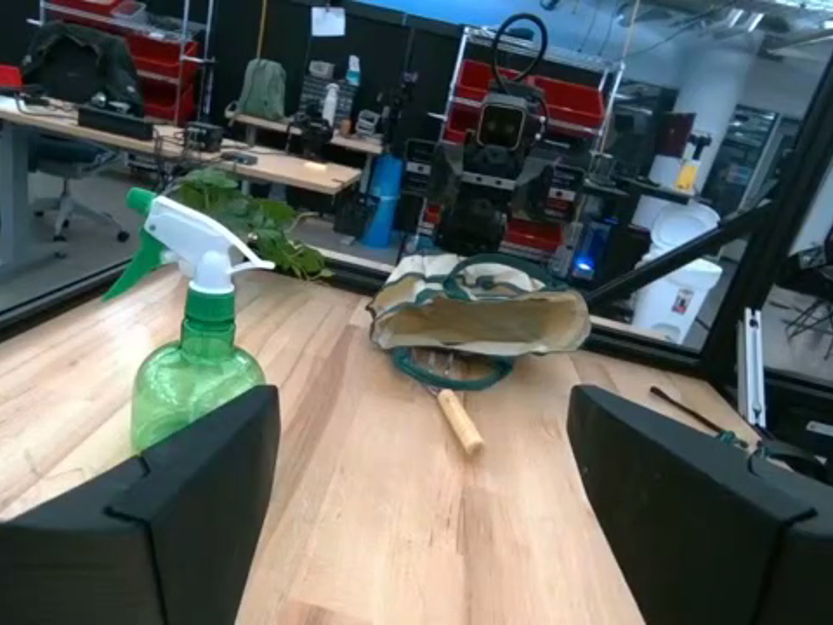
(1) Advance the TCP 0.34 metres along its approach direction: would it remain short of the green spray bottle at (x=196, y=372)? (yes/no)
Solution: No
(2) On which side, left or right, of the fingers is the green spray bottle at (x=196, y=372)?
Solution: Left
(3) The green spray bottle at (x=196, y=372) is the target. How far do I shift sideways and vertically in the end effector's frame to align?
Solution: Left by 0.123 metres, down by 0.095 metres
